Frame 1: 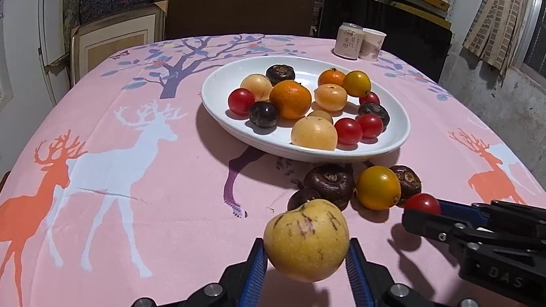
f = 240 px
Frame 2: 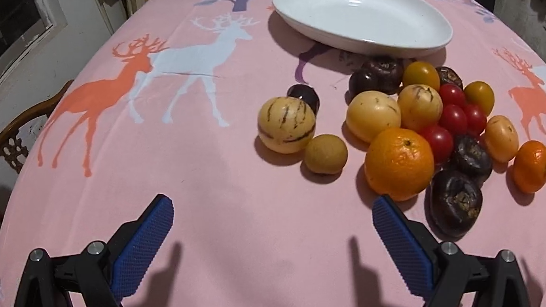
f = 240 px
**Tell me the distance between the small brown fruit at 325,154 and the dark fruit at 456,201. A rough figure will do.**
That's roughly 0.10 meters.

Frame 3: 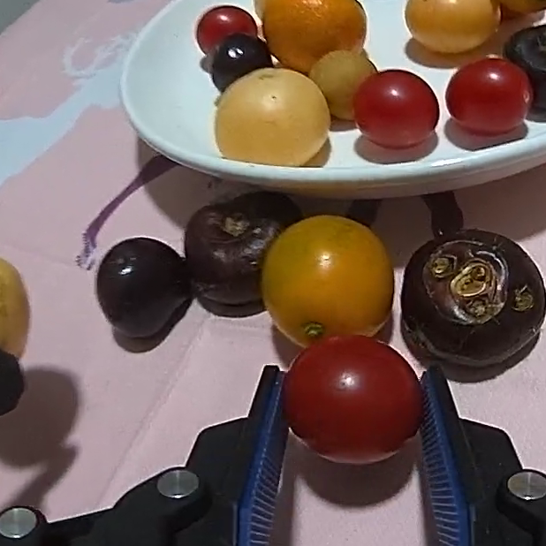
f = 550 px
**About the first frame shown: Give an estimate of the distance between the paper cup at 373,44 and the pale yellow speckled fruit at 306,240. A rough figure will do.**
~0.61 meters

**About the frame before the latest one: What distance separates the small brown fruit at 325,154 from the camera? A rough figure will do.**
The depth is 0.15 meters.

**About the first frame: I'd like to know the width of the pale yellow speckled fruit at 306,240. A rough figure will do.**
Roughly 0.04 meters.

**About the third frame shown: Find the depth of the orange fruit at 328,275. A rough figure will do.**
Roughly 0.14 meters.

